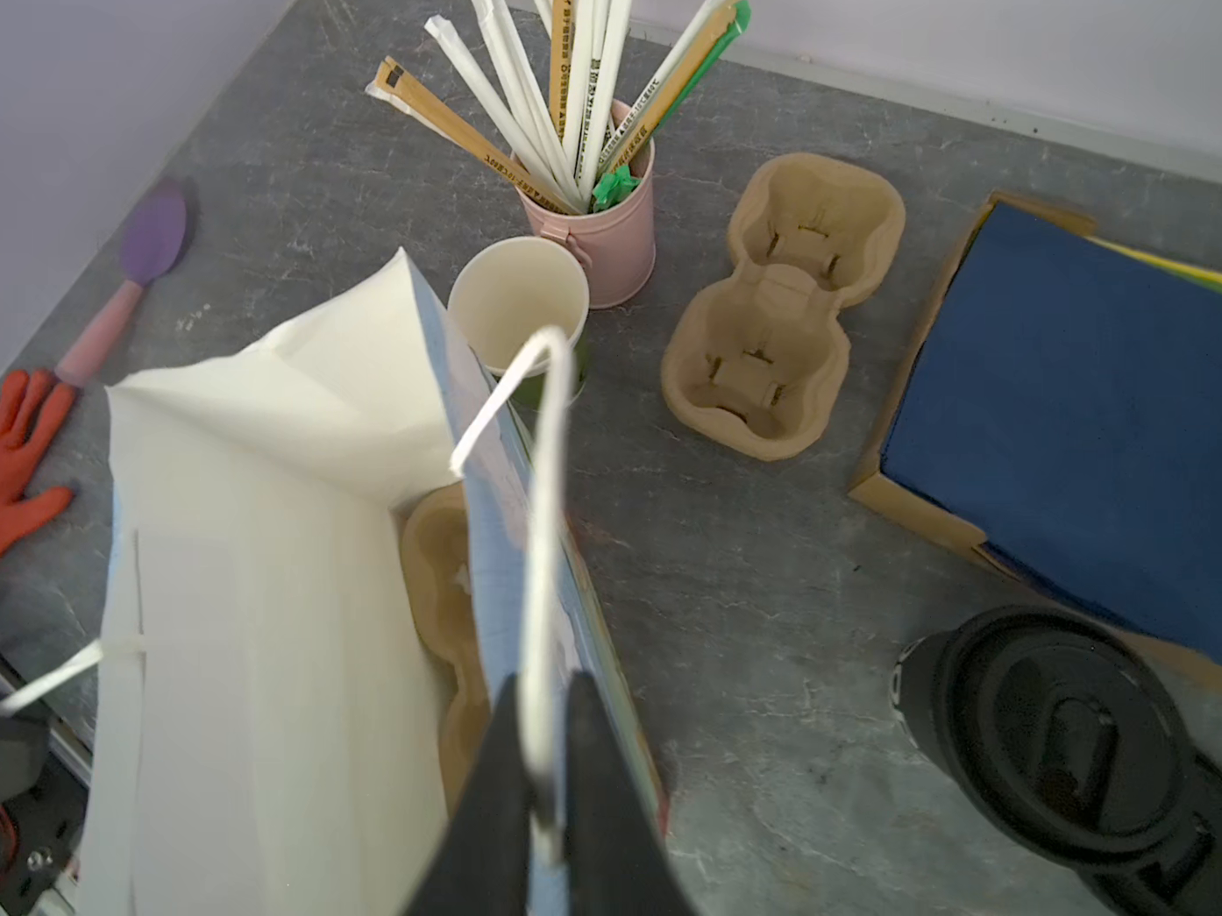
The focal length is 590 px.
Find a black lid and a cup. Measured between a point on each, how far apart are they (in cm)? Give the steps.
Black lid: pixel (1071, 742), depth: about 23.3 cm
Cup: pixel (522, 286), depth: about 40.2 cm
Offset in the image plane: about 29.5 cm
Depth offset = 40.2 - 23.3 = 16.9 cm
Straight-line distance = sqrt(offset in the image plane^2 + depth offset^2) = sqrt(29.5^2 + 16.9^2) = 34.0 cm
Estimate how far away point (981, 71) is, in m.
0.476
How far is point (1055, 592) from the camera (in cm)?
32.1
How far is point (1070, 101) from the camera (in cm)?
46.0
